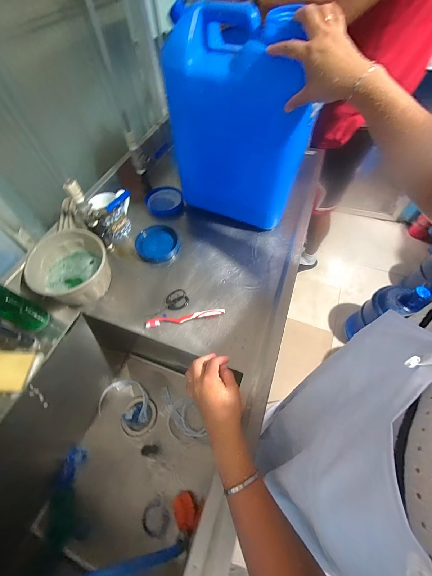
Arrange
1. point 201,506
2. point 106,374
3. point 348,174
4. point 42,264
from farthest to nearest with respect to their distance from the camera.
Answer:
point 348,174
point 106,374
point 201,506
point 42,264

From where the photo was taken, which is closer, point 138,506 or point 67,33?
point 138,506

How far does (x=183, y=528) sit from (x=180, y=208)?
86.3 cm

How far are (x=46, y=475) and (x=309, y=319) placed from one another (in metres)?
1.389

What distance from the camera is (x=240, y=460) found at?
0.305 metres

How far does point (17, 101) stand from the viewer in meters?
0.607

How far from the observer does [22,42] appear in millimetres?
741

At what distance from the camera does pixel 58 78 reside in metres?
0.838

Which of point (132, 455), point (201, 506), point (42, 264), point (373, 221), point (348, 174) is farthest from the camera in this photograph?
point (373, 221)

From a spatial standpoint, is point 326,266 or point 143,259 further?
point 326,266

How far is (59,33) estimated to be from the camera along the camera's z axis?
79.3 centimetres

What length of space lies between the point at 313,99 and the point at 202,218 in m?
0.422

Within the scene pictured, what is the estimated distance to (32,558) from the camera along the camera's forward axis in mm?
564

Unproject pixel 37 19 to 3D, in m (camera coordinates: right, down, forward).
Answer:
(-0.571, -0.859, 0.744)

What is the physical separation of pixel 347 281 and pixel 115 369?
1578 mm

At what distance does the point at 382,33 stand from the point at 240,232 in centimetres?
75.5

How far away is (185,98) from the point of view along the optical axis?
18.83 inches

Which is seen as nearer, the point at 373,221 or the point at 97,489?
the point at 97,489

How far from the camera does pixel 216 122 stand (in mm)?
488

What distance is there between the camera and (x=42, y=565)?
1.848 feet

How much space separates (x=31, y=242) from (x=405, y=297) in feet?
4.810

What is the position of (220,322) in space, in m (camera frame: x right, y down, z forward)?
(0.011, 0.082, 0.557)

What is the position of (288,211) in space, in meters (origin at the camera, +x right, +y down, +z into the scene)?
(0.376, -0.400, 1.208)
